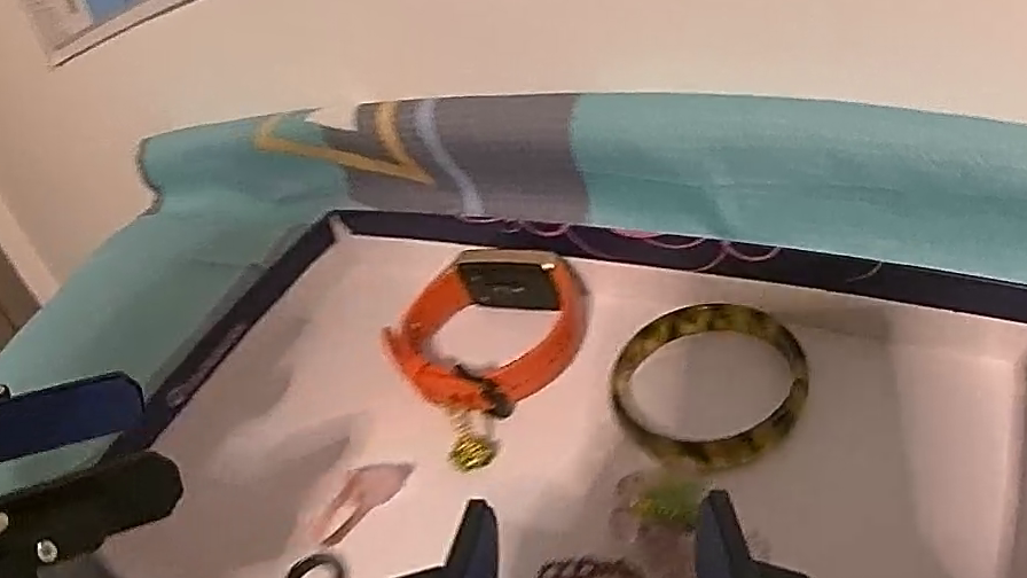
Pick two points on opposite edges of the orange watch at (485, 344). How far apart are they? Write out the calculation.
Actual size ~ 6.7 cm
Endpoints: (432, 402), (563, 261)
Size in pixels = sqrt((563 - 432)**2 + (402 - 261)**2) = 192 px
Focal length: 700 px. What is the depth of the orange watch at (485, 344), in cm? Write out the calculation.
Distance = focal length * actual size / size in pixels = 700 * 6.7 / 192 = 24.4 cm
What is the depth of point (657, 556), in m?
0.17
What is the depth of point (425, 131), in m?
0.34
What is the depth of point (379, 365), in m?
0.26
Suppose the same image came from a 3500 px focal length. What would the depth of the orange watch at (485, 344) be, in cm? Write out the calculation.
Distance = focal length * actual size / size in pixels = 3500 * 6.7 / 192 = 122.1 cm
